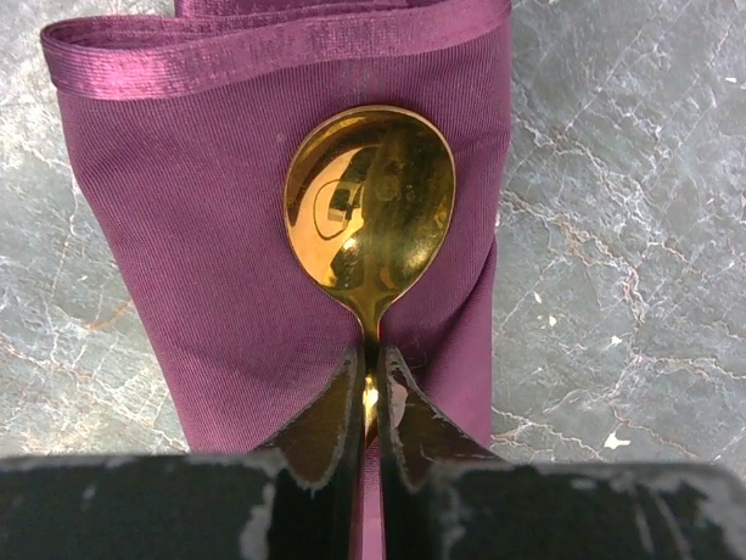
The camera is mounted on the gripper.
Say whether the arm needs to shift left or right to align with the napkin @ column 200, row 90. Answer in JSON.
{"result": "left"}
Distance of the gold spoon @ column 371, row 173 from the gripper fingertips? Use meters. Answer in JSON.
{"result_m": 0.052}
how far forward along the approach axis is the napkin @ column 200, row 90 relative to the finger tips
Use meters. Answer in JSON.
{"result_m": 0.027}
